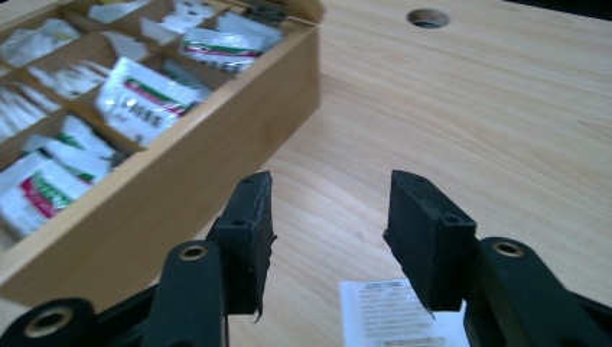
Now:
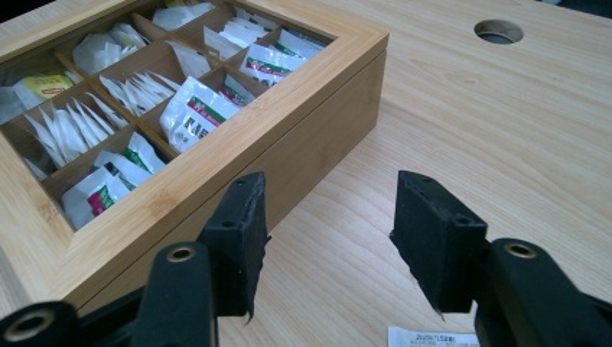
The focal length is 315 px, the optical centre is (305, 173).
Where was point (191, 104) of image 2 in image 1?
[126, 84]
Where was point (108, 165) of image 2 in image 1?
[41, 150]
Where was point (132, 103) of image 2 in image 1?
[64, 89]
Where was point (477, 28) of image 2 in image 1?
[410, 17]
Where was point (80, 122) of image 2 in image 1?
[6, 108]
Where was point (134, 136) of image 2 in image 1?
[68, 120]
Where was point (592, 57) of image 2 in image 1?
[506, 35]
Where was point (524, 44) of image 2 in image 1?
[450, 27]
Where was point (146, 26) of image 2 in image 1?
[80, 21]
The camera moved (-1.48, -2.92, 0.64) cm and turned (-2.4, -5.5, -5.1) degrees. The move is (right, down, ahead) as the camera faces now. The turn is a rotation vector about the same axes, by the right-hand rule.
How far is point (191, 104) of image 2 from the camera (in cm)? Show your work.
Same point in image 1: (126, 84)
Lens distortion: small
Without the rotation = (126, 84) rotated by (2.4, 5.5, 5.1) degrees = (171, 60)
Disparity in y = 60 − 104 = -44 px
Pixels from centre = 60 − 173 = -113 px
Depth = (focal length × move down − pixels from centre × move ahead) / disparity = (315 × (-2.92) − (-113) × 0.64) / (-44) = (-919.8 − (-72.32)) / (-44) = -847.48 / (-44) = 19.3 cm
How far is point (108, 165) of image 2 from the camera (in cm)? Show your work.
Same point in image 1: (41, 150)
Lens distortion: small
Without the rotation = (41, 150) rotated by (2.4, 5.5, 5.1) degrees = (91, 118)
Disparity in y = 118 − 165 = -47 px
Pixels from centre = 118 − 173 = -55 px
Depth = (focal length × move down − pixels from centre × move ahead) / disparity = (315 × (-2.92) − (-55) × 0.64) / (-47) = (-919.8 − (-35.2)) / (-47) = -884.6 / (-47) = 18.8 cm
